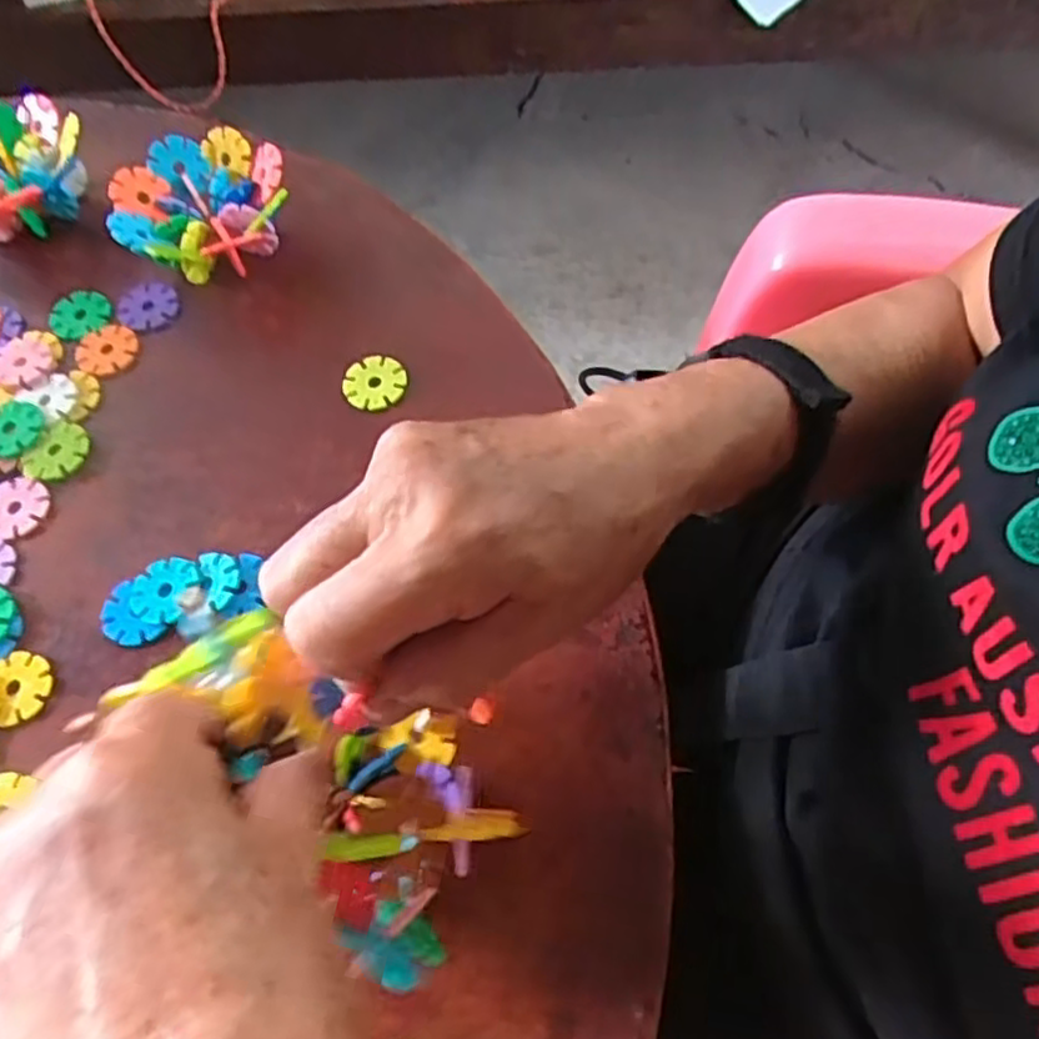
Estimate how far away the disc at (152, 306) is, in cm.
44.8
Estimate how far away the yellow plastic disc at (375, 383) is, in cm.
41.8
